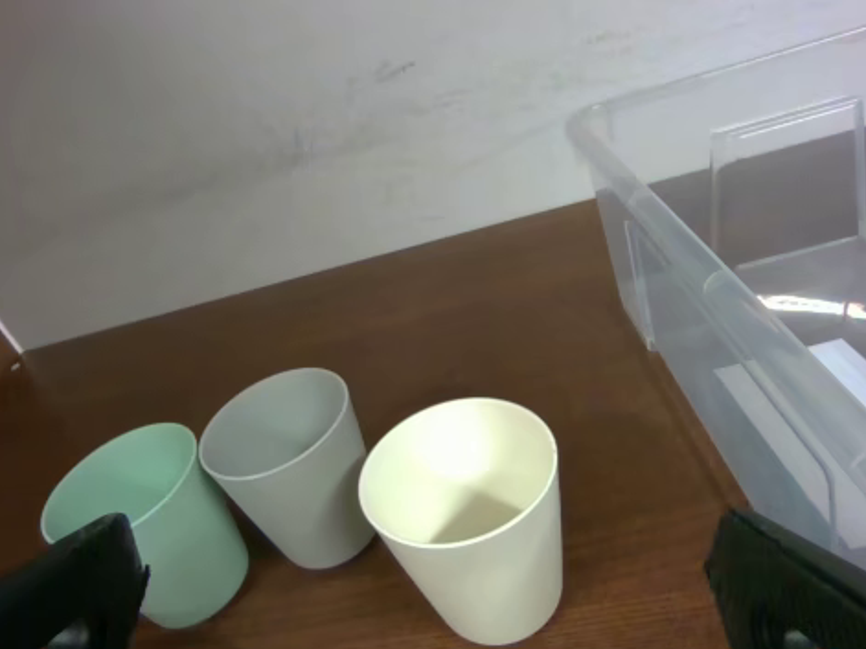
**What gripper opening do I need for the white cup at <280, 438>?**
6.7 cm.

**How much length does the white cup at <280, 438> have?**
10.1 cm.

